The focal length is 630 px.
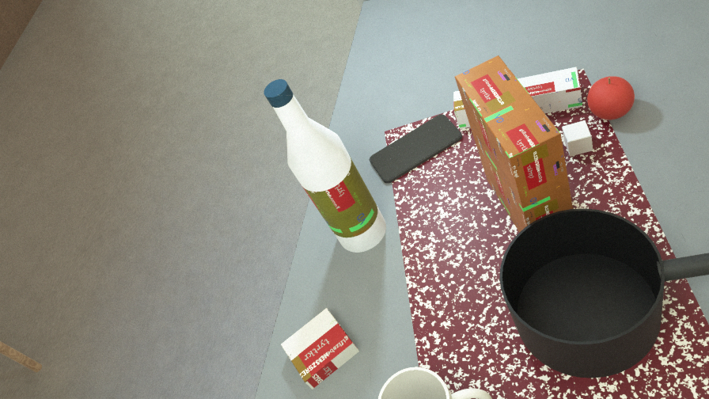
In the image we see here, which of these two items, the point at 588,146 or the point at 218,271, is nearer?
the point at 588,146

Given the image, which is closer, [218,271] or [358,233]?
[358,233]

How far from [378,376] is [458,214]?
0.259 metres

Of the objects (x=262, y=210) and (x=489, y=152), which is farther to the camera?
(x=262, y=210)

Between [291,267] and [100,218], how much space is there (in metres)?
1.629

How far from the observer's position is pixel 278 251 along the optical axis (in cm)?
193.4

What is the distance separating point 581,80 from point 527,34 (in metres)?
0.157

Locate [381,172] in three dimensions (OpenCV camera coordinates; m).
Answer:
(0.043, -0.043, 1.001)

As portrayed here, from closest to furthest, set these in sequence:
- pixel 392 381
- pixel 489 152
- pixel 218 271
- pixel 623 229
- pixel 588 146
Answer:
pixel 392 381 < pixel 623 229 < pixel 489 152 < pixel 588 146 < pixel 218 271

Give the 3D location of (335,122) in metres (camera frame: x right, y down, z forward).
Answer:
(-0.033, -0.138, 1.126)

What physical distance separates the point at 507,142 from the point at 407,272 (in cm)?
27.3

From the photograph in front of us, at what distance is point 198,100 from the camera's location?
8.482 feet

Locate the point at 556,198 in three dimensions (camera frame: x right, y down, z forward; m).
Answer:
(0.238, -0.001, 0.741)

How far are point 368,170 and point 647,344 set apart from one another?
0.497 metres

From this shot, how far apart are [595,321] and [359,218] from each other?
0.330m

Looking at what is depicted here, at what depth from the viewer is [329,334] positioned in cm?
83.2

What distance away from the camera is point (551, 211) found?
756 mm

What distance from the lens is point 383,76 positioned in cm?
115.7

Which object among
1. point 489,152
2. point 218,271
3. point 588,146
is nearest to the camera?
point 489,152

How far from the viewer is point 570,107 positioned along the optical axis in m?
0.950

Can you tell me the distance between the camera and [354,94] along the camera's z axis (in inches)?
45.47

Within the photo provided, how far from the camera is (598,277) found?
2.533ft

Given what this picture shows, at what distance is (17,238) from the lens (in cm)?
245.3
